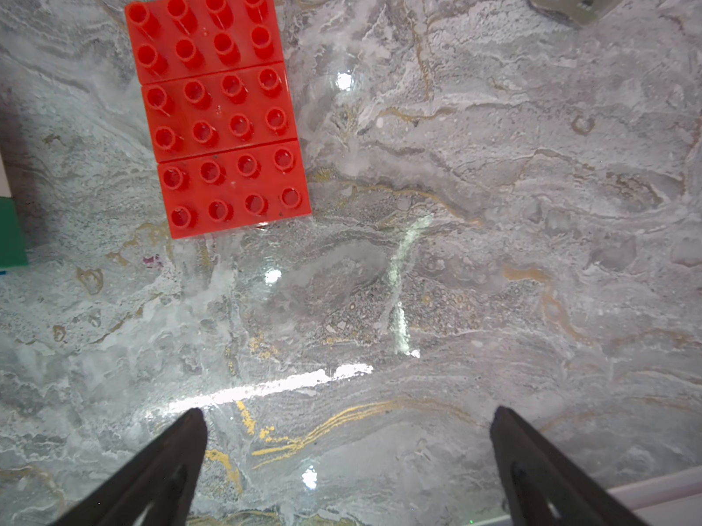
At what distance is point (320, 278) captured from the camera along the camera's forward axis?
0.18 meters

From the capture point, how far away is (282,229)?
0.566 feet

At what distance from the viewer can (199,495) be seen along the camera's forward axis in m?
0.18

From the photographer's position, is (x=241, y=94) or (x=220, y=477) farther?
(x=220, y=477)

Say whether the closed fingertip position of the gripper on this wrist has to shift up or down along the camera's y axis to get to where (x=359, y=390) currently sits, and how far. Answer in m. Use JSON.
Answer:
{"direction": "down", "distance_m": 0.024}

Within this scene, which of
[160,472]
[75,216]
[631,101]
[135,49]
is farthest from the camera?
[631,101]

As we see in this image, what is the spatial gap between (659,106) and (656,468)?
0.22 meters

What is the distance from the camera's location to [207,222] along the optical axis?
13.2 centimetres

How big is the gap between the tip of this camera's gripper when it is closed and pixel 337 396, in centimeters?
9.0

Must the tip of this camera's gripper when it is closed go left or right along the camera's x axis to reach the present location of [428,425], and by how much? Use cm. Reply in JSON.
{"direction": "right", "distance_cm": 4.9}

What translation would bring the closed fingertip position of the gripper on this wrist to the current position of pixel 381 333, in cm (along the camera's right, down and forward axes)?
(2.0, -0.9, 8.6)

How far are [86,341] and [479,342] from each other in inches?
9.20

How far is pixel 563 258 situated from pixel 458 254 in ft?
0.22

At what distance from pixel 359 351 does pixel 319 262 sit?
56 millimetres

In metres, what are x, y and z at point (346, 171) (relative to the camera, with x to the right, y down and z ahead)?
(-0.002, -0.051, 0.173)

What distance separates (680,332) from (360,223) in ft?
0.72

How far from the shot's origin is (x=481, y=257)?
0.18 metres

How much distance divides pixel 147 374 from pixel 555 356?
250mm

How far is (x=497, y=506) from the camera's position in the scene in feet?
0.64

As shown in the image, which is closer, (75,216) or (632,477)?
(75,216)

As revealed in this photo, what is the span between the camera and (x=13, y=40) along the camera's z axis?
154mm

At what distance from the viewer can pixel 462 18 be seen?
17.2 cm

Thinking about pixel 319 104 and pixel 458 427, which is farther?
pixel 458 427

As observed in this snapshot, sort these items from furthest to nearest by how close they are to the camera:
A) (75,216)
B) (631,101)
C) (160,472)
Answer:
(631,101), (75,216), (160,472)

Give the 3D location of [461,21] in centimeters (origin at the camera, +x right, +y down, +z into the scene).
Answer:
(6.5, -13.3, 17.2)

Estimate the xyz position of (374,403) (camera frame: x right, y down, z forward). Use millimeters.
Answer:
(15, 80, 184)

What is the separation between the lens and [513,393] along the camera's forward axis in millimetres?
191
